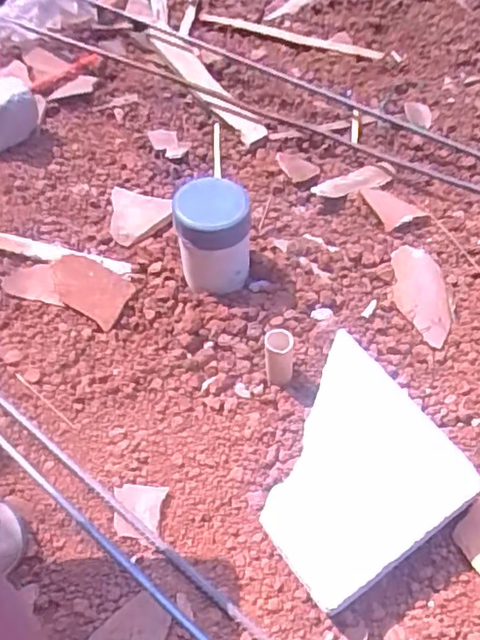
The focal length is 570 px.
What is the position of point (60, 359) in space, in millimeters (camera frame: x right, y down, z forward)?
(-222, 54, 729)

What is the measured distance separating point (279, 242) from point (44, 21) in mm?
593

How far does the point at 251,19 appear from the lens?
1123 millimetres

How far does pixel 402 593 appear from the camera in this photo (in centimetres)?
52.6

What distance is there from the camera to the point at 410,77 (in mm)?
974

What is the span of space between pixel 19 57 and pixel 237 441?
791 millimetres

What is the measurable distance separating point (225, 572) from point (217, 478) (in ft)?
0.345

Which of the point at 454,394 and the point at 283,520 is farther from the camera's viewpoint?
the point at 454,394

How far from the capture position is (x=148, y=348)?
0.733 meters

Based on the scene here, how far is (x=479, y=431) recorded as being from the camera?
2.015ft

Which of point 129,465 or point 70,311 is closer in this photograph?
point 129,465

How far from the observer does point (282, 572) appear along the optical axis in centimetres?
55.4

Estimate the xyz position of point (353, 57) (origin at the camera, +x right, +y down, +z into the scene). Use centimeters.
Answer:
(19.5, -43.4, 101.5)

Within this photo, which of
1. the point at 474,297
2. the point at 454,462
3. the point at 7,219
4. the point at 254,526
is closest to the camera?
the point at 454,462

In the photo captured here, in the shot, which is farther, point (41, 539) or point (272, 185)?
point (272, 185)

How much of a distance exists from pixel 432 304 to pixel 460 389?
0.118 meters

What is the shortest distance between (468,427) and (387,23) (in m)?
0.780

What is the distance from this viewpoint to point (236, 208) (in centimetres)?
68.2

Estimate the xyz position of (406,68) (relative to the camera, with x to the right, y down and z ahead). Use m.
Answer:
(0.281, -0.411, 0.994)

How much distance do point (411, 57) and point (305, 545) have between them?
0.862m

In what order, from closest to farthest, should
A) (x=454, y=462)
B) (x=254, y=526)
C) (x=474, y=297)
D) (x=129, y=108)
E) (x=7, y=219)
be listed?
(x=454, y=462) < (x=254, y=526) < (x=474, y=297) < (x=7, y=219) < (x=129, y=108)

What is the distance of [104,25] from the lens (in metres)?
1.080

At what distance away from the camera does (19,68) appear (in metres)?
1.059
